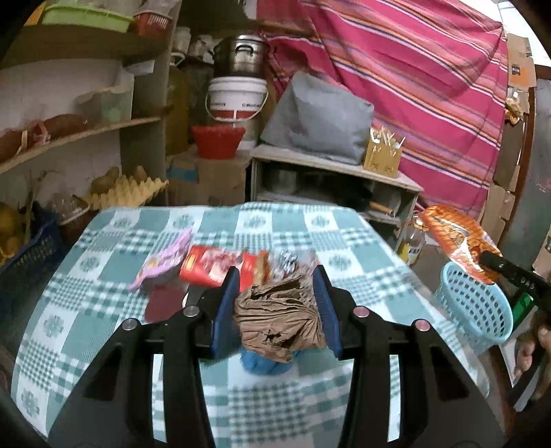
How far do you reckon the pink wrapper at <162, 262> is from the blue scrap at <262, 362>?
roughly 178 mm
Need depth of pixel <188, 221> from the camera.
roughly 452 mm
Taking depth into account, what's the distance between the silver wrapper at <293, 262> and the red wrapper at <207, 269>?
roughly 137 mm
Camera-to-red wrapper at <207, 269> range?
roughly 249 mm
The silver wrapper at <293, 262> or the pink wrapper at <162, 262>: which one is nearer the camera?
the pink wrapper
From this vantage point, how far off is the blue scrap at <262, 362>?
roughly 179 mm
